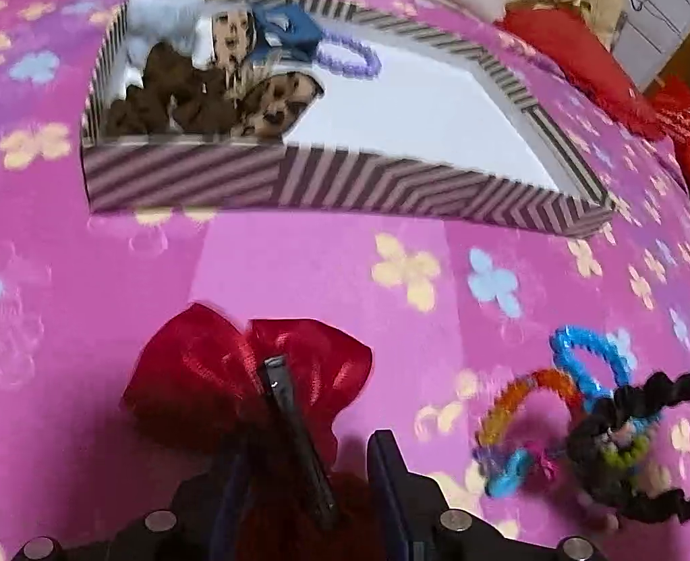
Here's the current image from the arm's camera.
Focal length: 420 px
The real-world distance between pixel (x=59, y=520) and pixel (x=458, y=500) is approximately 14.0 centimeters.
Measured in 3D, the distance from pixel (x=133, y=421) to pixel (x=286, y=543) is 6.1 centimeters.
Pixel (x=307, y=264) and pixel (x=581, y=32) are 96.4 centimeters apart.
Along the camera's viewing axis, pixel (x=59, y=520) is 8.7 centimeters out.
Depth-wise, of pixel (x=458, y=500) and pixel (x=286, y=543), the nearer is pixel (x=286, y=543).
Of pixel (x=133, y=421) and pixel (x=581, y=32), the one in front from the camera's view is pixel (x=133, y=421).
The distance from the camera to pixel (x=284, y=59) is 26.3 centimeters.
